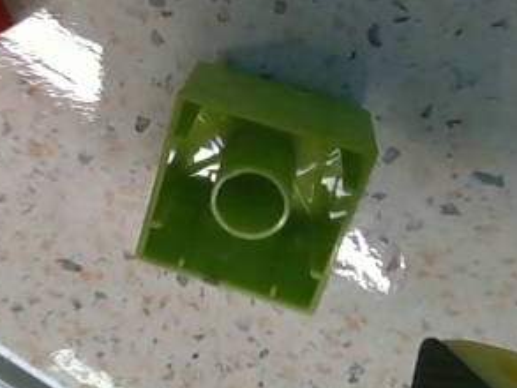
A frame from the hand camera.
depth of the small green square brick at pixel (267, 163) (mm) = 110
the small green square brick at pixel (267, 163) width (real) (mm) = 31
